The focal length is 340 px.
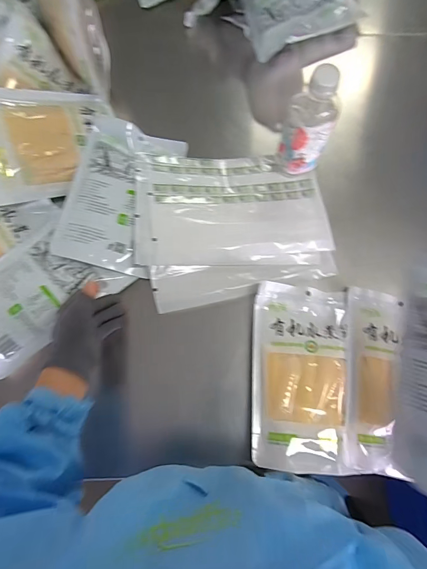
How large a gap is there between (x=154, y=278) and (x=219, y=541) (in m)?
0.356

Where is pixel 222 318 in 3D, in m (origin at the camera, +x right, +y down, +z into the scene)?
(0.014, 0.055, 0.544)

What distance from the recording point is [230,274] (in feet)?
1.768

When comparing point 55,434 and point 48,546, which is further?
point 55,434

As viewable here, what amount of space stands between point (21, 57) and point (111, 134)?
16.6 cm

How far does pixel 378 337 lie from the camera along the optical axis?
49.9 centimetres

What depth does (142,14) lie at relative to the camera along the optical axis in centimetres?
70.0

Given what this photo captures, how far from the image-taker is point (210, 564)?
21.8 cm

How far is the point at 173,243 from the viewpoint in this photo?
52.6cm

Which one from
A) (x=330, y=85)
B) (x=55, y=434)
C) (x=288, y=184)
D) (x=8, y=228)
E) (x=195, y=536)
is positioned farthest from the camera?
(x=288, y=184)

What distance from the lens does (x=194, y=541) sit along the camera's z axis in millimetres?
241

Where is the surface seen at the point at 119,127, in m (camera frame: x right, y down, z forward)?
(-0.158, -0.265, 0.569)

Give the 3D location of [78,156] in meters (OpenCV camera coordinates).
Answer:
(-0.216, -0.205, 0.542)

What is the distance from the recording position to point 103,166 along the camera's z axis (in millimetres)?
544

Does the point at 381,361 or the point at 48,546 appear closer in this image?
the point at 48,546

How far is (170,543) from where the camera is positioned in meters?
0.245

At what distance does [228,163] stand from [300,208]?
0.483 feet

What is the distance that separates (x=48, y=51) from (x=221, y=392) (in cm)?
61.5

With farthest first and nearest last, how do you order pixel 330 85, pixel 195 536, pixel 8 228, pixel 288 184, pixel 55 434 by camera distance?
pixel 288 184, pixel 8 228, pixel 330 85, pixel 55 434, pixel 195 536

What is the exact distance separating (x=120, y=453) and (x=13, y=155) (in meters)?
0.482

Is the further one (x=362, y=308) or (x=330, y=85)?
(x=362, y=308)

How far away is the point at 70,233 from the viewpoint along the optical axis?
522 millimetres

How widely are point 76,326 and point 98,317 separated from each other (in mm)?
79
